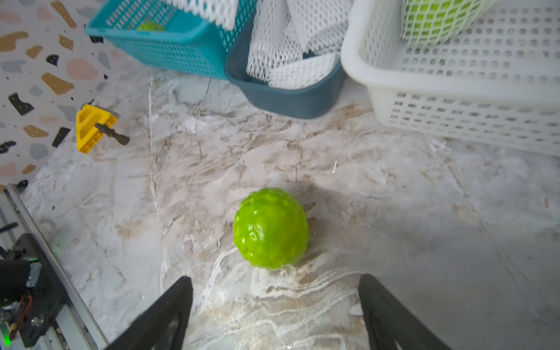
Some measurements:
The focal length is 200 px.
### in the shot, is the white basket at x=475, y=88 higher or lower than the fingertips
In the shot, the white basket at x=475, y=88 appears higher than the fingertips.

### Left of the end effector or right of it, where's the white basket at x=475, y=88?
Pretty sure it's right.

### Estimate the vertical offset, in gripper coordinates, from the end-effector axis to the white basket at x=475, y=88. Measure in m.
Move 0.078 meters up.

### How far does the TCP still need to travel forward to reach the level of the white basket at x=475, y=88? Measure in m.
Still 0.066 meters.

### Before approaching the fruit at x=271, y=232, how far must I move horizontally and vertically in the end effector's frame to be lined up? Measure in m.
It's 0.005 meters left and 0.028 meters down in the gripper's frame.

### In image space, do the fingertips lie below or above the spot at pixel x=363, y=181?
In the frame, the fingertips are below the spot at pixel x=363, y=181.

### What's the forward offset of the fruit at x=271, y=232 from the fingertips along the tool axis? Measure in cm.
About 6.5 centimeters along the axis.

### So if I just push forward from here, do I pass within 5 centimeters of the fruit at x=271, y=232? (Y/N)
Y

